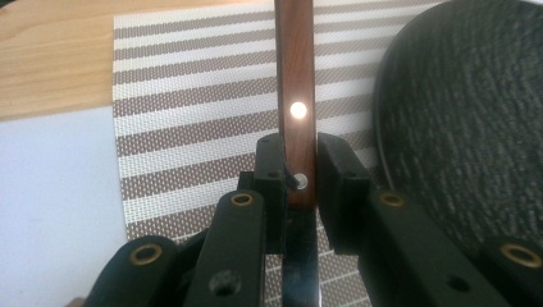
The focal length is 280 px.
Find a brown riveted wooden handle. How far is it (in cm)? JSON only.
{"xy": [295, 96], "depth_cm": 10.1}
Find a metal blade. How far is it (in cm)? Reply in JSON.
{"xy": [301, 269], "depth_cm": 9.2}
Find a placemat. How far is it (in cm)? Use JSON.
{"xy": [192, 115], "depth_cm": 15.3}
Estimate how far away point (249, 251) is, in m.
0.057
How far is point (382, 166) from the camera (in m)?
0.136
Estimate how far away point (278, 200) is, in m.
0.079
